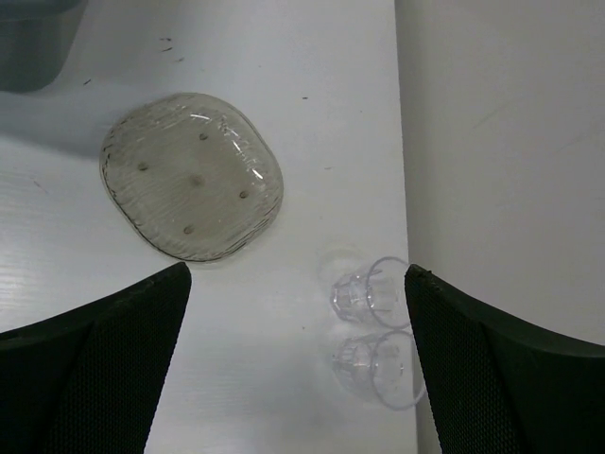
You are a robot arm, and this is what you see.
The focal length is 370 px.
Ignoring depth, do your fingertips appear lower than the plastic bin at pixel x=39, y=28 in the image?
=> Yes.
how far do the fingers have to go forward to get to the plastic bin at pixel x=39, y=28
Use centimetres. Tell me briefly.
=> The plastic bin: 14.1 centimetres.
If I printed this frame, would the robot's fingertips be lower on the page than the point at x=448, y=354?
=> No.
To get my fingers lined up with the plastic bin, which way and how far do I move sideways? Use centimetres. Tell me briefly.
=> 15.2 centimetres to the left, more or less.
